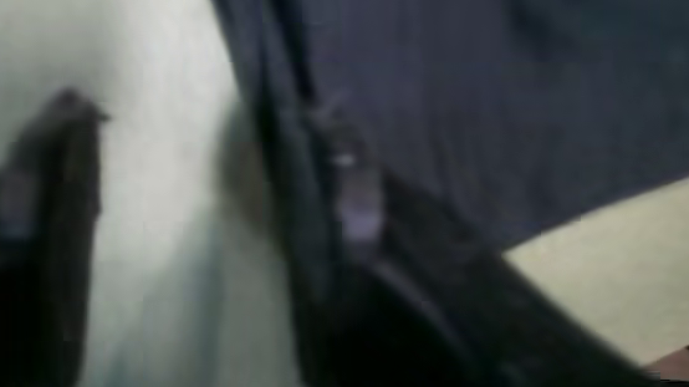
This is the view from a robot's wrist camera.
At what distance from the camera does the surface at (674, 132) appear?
15.9 centimetres
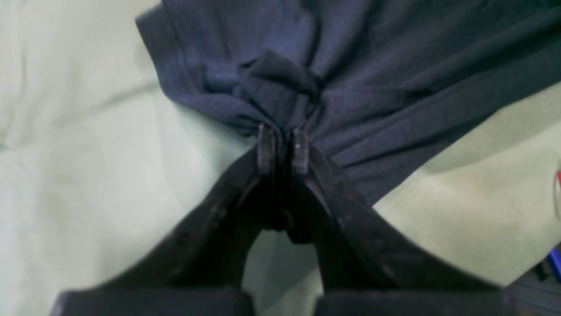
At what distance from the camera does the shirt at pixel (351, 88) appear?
14.4 centimetres
